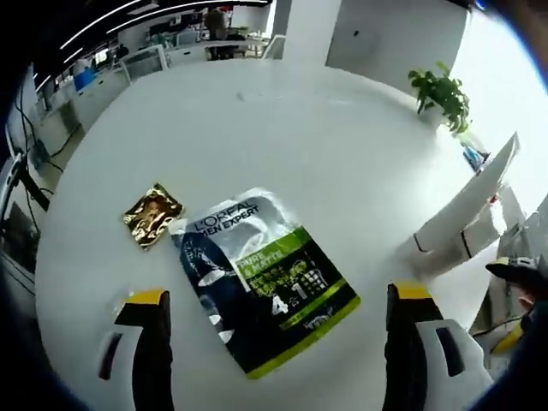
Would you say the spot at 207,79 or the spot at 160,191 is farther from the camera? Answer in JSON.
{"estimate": "spot at 207,79"}
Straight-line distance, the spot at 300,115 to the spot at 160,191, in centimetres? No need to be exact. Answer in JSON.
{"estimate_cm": 28}
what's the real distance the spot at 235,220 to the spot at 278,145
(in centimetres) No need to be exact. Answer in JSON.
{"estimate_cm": 14}
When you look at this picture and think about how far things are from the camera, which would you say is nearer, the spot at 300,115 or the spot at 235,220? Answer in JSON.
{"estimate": "spot at 235,220"}
